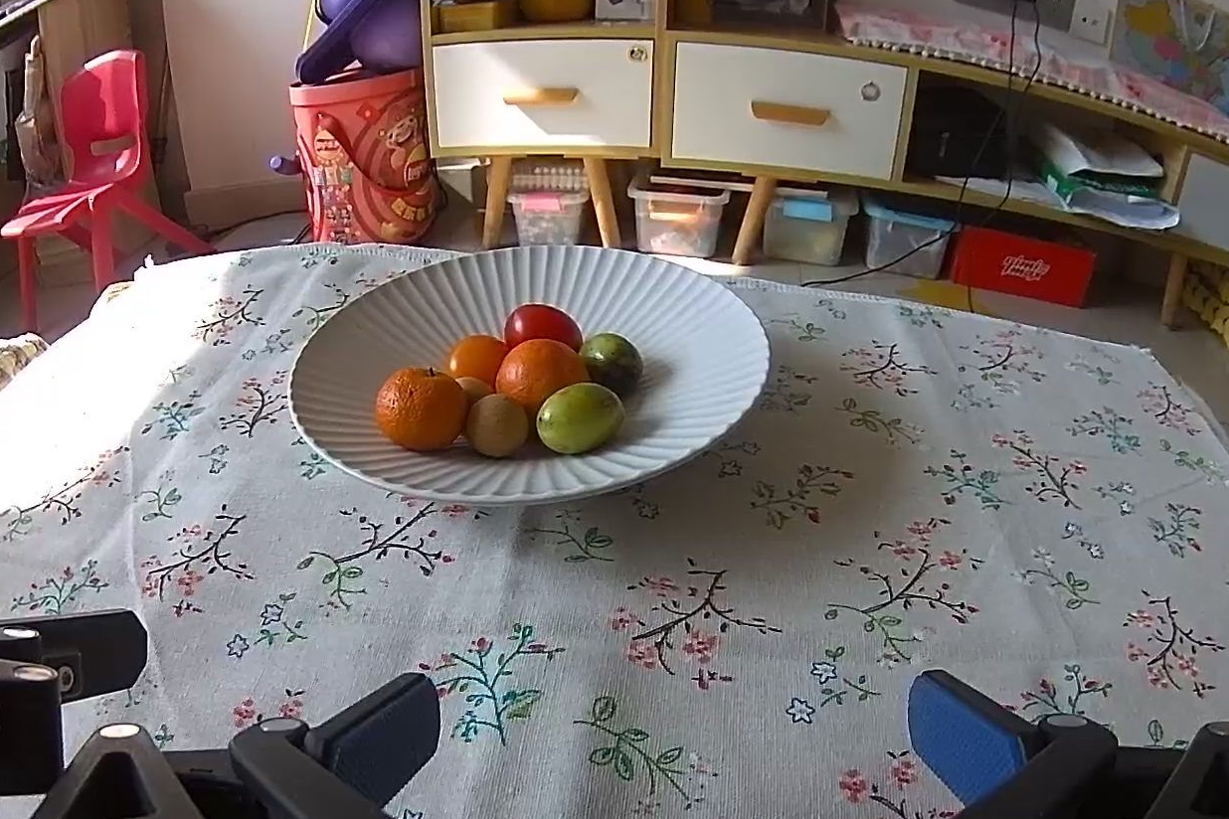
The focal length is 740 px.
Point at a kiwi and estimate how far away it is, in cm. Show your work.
Pixel: (498, 425)
Edges: (465, 425), (529, 425)
Size in pixels = 529 - 465 = 64 px
Physical size: about 2.5 cm
Distance from the camera = focal length * physical size / size in pixels = 740 * 2.5 / 64 = 28.9 cm
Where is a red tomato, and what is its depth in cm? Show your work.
Pixel: (543, 326)
Edges: (505, 325), (579, 327)
Size in pixels = sqrt((579 - 505)^2 + (327 - 325)^2) = 74 px
Physical size: about 3.4 cm
Distance from the camera = focal length * physical size / size in pixels = 740 * 3.4 / 74 = 34.0 cm
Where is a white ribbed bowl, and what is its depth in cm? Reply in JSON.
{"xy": [700, 369], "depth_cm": 31.7}
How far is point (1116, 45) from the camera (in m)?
1.04
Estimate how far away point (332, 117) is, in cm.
102.0
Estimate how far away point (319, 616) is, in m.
0.24
